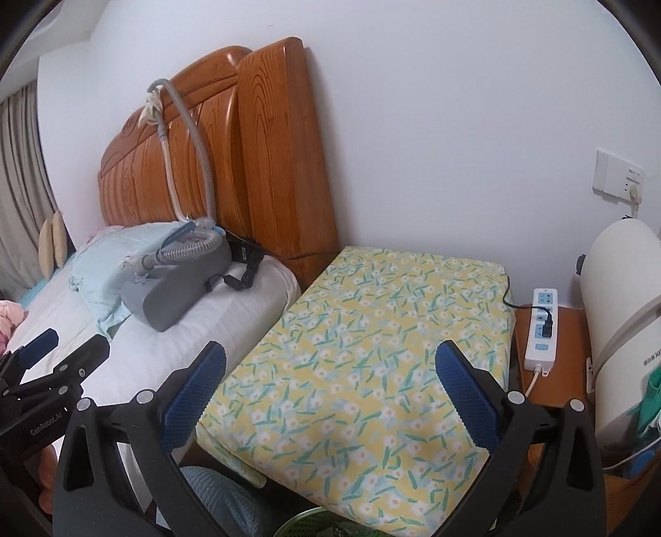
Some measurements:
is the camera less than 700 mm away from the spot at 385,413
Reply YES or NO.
YES

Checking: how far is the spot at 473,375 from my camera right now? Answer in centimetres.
roughly 7.5 cm

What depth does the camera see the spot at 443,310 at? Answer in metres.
roughly 0.414 m

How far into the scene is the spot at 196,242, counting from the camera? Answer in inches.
roughly 14.5 in

